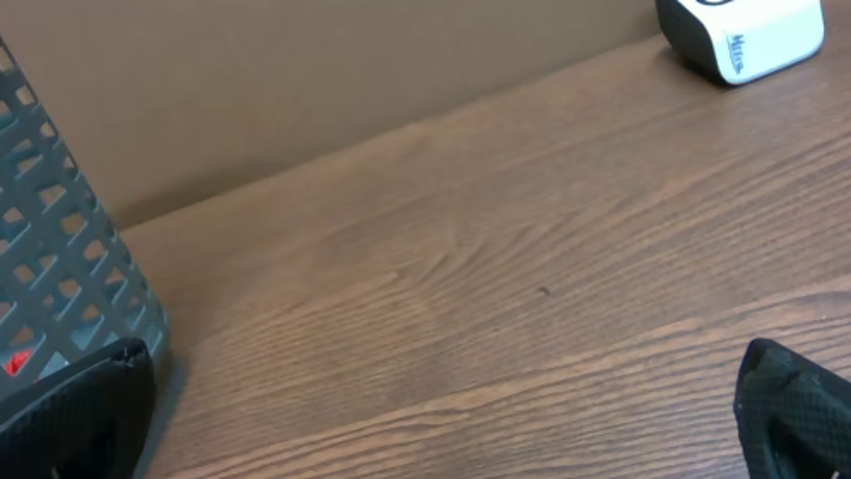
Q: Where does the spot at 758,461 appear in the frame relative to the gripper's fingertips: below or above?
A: Below
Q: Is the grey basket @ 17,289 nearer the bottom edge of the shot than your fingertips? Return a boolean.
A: False
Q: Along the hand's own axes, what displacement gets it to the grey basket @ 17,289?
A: Left by 8.0 in, down by 3.8 in and forward by 5.7 in
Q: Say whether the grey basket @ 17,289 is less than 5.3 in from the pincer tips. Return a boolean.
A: False
